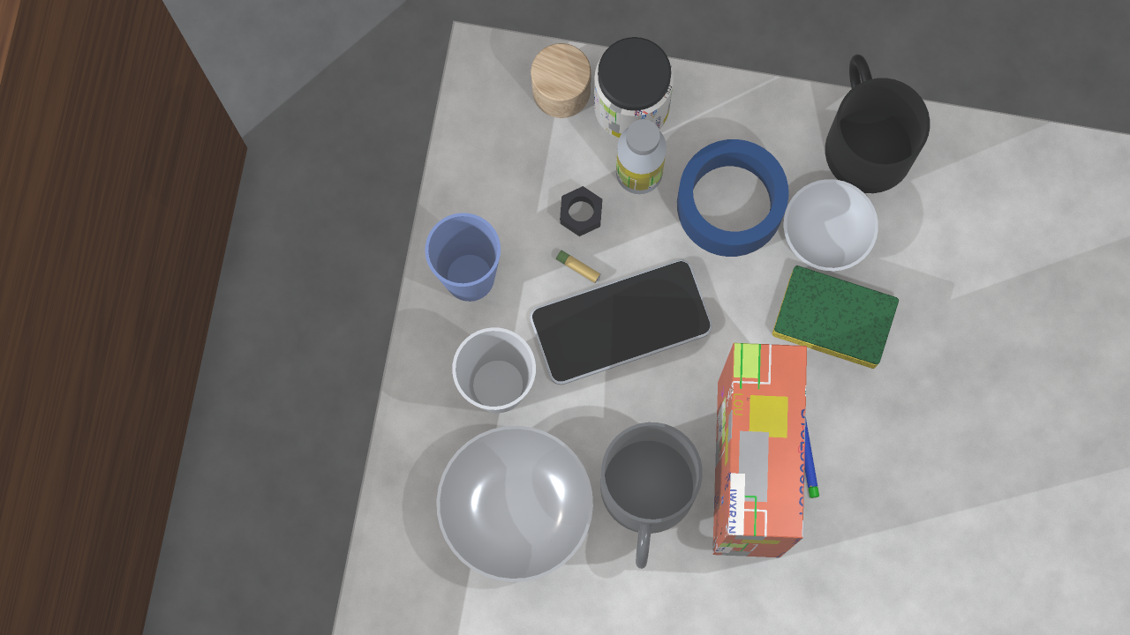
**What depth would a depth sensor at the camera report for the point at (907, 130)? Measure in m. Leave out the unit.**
1.96

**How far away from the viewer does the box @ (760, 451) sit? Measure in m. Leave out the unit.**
1.71

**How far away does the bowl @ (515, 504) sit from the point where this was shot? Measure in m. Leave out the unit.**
1.90

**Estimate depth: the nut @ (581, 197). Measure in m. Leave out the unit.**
1.94

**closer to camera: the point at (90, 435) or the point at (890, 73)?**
point at (90, 435)

